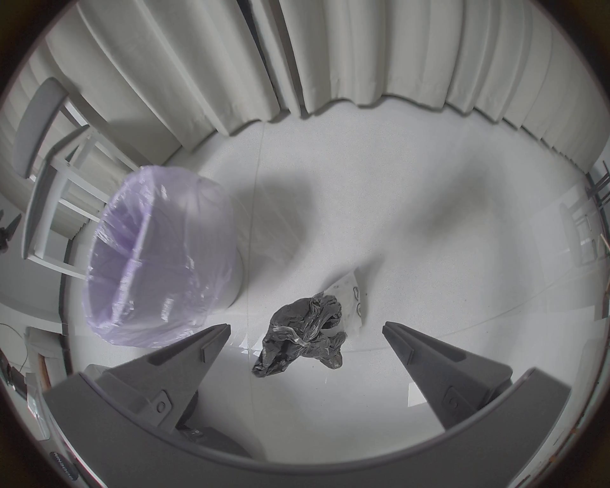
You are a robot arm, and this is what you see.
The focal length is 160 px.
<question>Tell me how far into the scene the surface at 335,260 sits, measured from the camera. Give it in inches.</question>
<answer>12.5 inches</answer>
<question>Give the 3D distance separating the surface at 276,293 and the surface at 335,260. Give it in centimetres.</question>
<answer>13.5 centimetres</answer>
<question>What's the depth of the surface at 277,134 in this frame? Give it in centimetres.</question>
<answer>48.6 centimetres</answer>
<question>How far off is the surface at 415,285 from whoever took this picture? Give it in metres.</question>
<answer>0.270 metres</answer>
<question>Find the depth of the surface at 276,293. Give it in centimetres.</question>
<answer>32.0 centimetres</answer>
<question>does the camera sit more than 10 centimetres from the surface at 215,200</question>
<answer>yep</answer>
